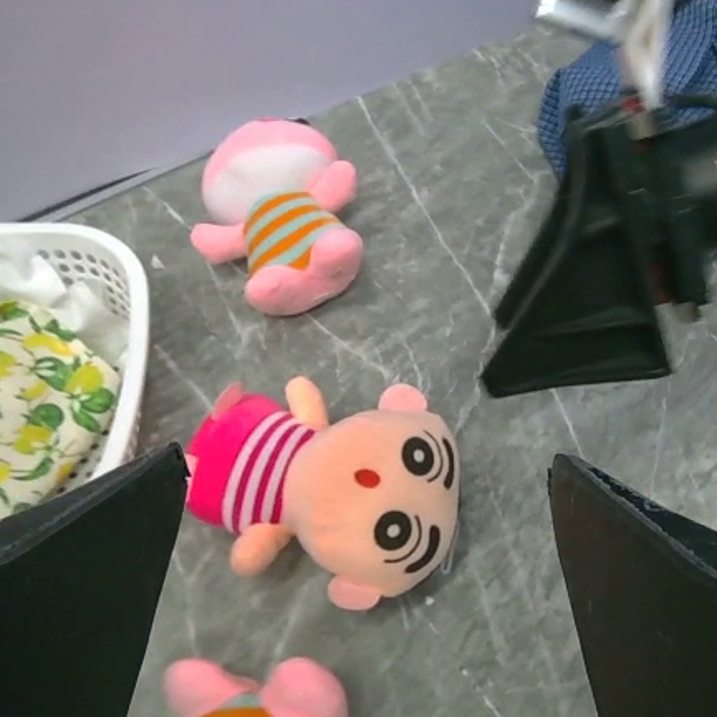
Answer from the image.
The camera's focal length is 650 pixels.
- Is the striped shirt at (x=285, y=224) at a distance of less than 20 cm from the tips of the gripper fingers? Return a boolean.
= false
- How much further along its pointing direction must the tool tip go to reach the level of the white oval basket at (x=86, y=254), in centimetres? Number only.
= 27.6
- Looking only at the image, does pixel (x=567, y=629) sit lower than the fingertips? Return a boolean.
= true
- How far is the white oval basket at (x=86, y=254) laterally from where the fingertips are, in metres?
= left by 0.211
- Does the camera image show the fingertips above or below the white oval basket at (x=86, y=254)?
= below
